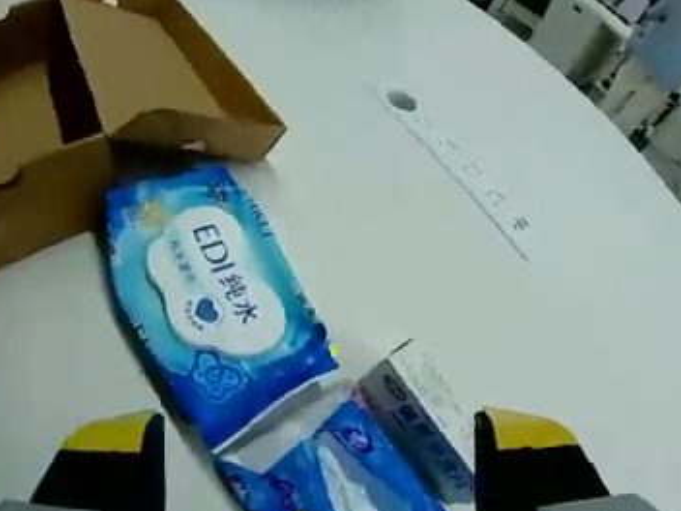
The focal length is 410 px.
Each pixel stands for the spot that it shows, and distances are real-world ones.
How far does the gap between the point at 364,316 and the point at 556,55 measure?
3085mm

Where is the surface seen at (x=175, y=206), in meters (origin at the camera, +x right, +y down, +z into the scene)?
(-0.116, -0.034, 0.269)

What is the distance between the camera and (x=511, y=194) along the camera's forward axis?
45.6cm

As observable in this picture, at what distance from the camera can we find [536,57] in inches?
31.24

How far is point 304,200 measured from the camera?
359 millimetres

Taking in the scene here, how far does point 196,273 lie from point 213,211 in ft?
0.172

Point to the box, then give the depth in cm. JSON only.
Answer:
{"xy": [16, 198], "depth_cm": 20.5}

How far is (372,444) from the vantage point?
0.215 metres

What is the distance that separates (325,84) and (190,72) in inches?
6.51

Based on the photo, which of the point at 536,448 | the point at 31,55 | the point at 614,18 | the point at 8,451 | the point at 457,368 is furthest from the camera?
the point at 614,18

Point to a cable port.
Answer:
(403, 101)

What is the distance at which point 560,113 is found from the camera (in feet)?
2.127

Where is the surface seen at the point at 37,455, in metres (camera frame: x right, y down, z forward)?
(-0.193, 0.134, 0.186)

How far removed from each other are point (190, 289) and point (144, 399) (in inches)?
3.23

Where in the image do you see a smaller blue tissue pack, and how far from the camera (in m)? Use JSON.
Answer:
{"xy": [345, 510], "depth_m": 0.185}

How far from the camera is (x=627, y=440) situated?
317 mm

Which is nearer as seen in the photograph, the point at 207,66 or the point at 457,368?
the point at 457,368

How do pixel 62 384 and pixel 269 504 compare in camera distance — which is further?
pixel 62 384

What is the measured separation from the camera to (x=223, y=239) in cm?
27.0

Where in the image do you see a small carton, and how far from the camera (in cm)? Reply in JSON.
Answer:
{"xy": [416, 407], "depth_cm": 22.5}

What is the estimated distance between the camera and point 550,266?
41.0cm
